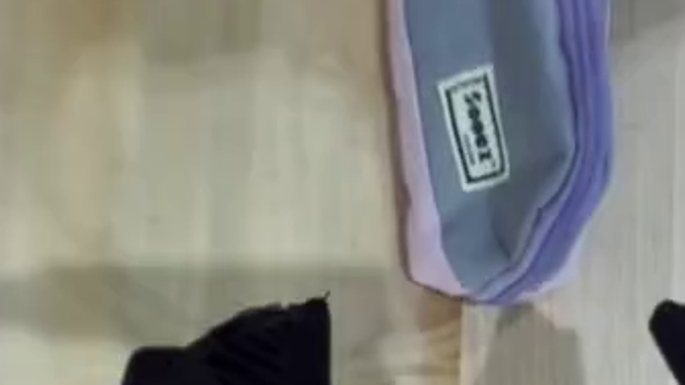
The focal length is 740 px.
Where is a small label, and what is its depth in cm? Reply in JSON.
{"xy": [467, 92], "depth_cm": 25.5}
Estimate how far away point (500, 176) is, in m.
0.250
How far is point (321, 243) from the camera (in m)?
0.303
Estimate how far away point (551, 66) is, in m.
0.235
